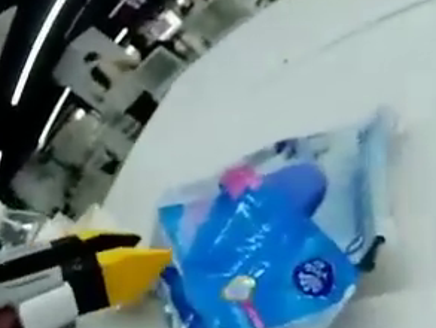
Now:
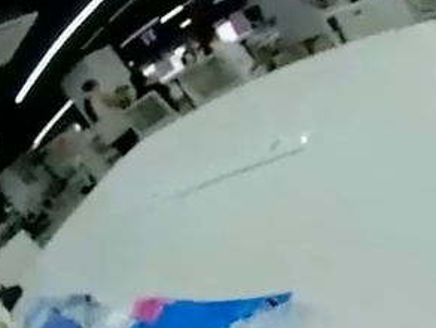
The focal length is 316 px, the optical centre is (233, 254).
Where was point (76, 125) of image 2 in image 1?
[79, 112]
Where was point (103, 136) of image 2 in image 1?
[116, 105]
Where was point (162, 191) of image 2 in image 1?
[289, 57]
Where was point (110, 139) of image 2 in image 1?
[124, 107]
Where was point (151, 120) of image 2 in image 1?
[160, 78]
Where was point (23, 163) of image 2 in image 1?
[32, 164]
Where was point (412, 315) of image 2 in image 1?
out of view
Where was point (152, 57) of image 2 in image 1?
[145, 20]
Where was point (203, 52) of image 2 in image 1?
out of view
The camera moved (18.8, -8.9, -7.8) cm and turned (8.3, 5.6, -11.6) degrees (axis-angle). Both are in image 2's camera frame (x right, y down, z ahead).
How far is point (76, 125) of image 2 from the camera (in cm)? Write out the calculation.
In image 1: (79, 112)
Lens distortion: too large to triangulate
Depth by eye ≈ 434.0 cm
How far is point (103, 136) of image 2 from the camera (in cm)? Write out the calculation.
In image 1: (116, 105)
Lens distortion: too large to triangulate
Depth by eye ≈ 301.7 cm
